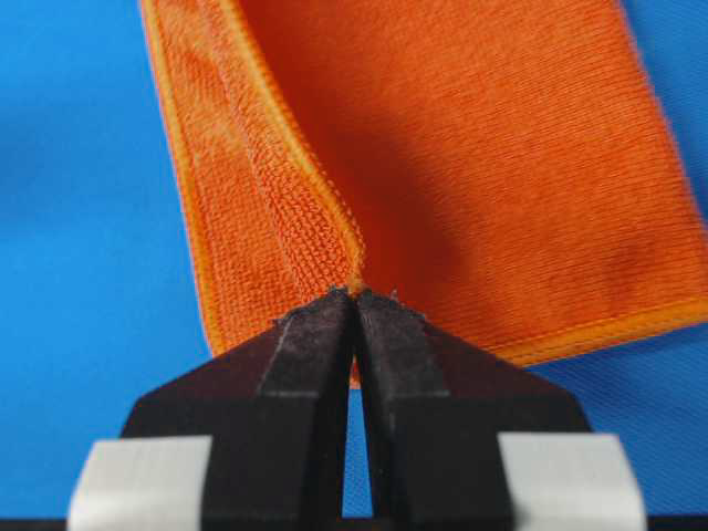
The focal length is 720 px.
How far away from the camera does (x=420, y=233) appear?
20.9 cm

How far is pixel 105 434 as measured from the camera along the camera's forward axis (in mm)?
240

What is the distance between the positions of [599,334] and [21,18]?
24.5 cm

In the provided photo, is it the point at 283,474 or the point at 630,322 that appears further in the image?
the point at 630,322

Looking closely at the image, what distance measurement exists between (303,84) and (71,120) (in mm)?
96

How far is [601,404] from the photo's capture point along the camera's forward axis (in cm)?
19.9

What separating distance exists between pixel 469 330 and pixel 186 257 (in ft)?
0.332

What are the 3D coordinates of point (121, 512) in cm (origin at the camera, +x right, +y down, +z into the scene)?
(-2.5, 2.6, 7.8)

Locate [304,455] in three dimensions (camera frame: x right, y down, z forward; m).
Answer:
(-0.005, 0.020, 0.080)

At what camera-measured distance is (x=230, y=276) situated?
0.212 m

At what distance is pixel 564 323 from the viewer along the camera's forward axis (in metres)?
0.191

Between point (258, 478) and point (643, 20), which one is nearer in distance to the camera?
point (258, 478)

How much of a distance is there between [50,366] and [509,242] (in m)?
0.163

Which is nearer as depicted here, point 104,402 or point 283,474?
point 283,474

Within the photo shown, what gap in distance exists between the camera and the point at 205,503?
0.253 feet

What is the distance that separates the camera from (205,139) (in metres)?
0.224

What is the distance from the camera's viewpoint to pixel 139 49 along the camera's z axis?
0.263 meters

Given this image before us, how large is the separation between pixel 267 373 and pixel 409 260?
11.6 cm

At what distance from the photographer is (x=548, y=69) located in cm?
20.8

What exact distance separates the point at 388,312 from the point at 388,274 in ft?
0.256

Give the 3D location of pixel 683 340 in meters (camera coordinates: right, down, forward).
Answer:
(0.091, 0.018, 0.196)
